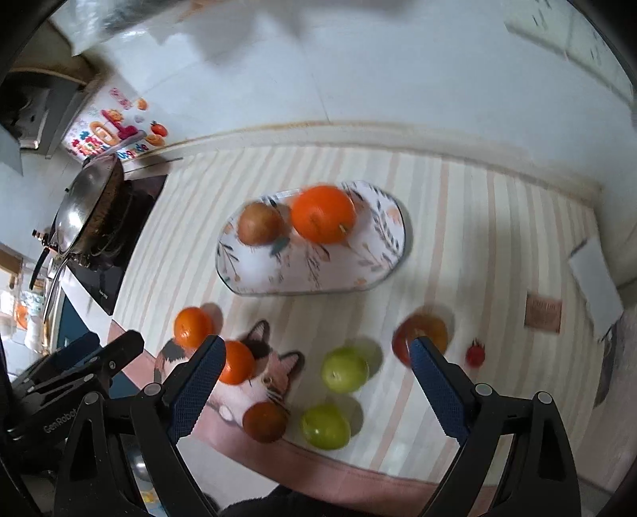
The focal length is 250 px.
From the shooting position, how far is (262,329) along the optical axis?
1.089 feet

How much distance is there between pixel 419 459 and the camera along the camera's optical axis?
0.716 ft

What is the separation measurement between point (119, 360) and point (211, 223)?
0.36 m

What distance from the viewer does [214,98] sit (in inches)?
13.99

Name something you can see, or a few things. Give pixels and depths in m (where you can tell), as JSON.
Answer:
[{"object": "oval floral plate", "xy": [358, 271], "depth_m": 0.312}, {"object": "big orange", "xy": [323, 214], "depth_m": 0.277}, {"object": "lidded wok", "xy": [86, 207]}, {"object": "brownish apple", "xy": [261, 224], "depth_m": 0.314}, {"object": "red-orange fruit", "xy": [428, 328], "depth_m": 0.226}, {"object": "white card", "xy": [595, 284]}]

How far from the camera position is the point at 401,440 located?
0.23 m

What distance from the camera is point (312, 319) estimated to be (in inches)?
12.54

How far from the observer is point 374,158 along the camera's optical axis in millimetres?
377

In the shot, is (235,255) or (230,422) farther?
(235,255)

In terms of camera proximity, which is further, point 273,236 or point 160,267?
point 160,267

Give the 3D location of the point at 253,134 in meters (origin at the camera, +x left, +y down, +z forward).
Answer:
(0.129, -0.274, 0.433)

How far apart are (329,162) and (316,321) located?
267 millimetres

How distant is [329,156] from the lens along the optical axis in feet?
1.32

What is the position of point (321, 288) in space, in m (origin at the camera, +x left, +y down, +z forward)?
(-0.005, 0.023, 0.302)

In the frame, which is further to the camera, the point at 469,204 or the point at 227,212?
the point at 227,212

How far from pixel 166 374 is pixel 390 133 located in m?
0.56

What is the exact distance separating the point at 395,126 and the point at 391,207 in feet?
0.51

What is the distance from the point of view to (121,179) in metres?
0.44
